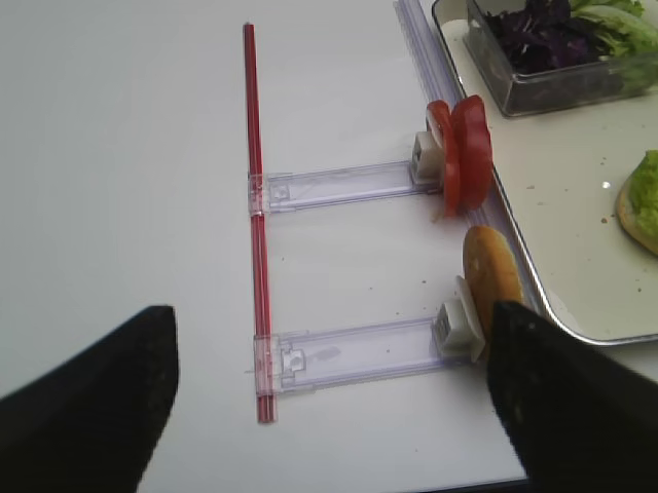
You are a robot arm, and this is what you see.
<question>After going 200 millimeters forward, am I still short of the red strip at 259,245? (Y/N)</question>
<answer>Y</answer>
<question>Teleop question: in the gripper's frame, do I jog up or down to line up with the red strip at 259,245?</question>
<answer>It's down.</answer>
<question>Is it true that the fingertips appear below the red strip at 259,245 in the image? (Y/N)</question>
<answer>Y.</answer>
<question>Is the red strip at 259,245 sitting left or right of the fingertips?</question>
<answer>It's left for the red strip at 259,245.</answer>
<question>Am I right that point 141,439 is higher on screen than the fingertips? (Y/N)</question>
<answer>N.</answer>
